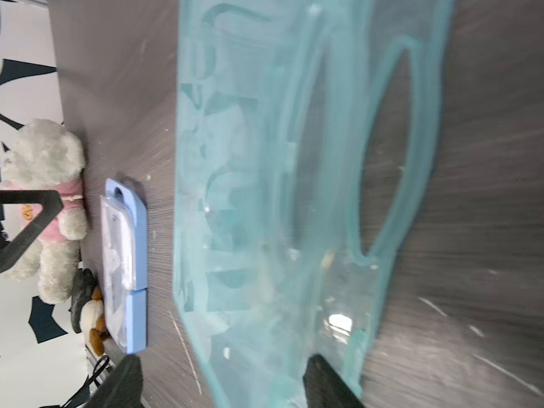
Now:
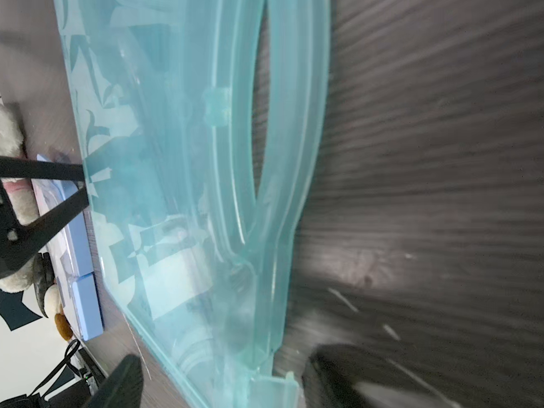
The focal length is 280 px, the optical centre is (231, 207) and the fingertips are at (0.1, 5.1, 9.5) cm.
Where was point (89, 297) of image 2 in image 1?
[139, 312]
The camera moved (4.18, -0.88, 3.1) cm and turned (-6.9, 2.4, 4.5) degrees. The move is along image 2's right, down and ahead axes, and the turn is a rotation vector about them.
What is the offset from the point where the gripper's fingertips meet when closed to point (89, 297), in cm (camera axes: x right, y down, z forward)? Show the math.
In image 1: (139, 312)
Lens distortion: small
Corrected for the turn = (139, 312) rotated by (6.9, -2.4, -4.5) degrees = (137, 283)
Shift in x = 137 - 89 = 48 px
Pixels from centre = 137 - 231 = -94 px
Depth = (focal length * move right - pixels from centre * move ahead) / shift = (280 * 4.18 - (-94) * 3.1) / 48 = (1170.4 - (-291.4)) / 48 = 1461.8 / 48 = 30.5 cm
Right of the camera ≈ -15.5 cm
Down from the camera ≈ 9.1 cm
Offset = (right, down, depth) - fingertips = (-15.5, 9.1, 30.5) - (0.1, 5.1, 9.5) = (-15.6, 4.0, 21.0) cm
Would the fingertips close on that exact spot? no
